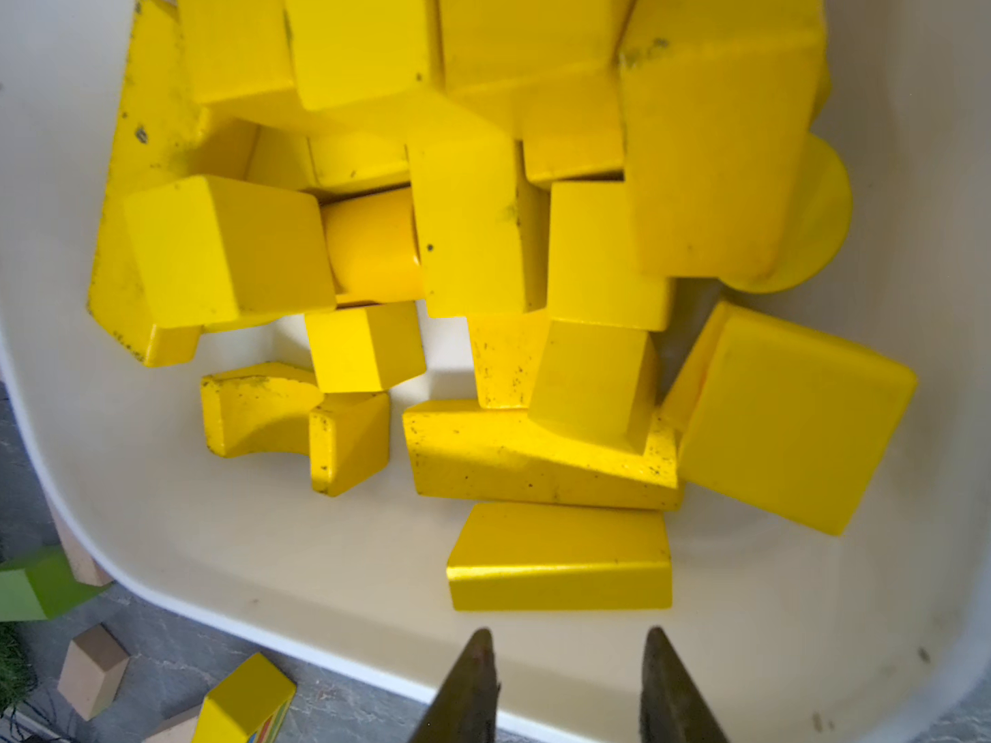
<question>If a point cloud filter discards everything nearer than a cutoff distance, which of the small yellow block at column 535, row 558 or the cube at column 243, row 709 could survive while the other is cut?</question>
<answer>the cube</answer>
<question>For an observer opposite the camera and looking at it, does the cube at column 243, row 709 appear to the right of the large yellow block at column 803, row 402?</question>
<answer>yes</answer>
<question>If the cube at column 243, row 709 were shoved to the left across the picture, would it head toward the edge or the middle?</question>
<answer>the edge</answer>
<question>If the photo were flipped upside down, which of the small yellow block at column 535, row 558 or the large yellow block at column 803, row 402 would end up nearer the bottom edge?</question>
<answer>the large yellow block</answer>
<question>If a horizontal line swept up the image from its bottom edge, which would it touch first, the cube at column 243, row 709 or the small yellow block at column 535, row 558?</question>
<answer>the cube</answer>
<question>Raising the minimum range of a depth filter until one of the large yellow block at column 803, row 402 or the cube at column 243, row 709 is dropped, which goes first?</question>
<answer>the large yellow block</answer>
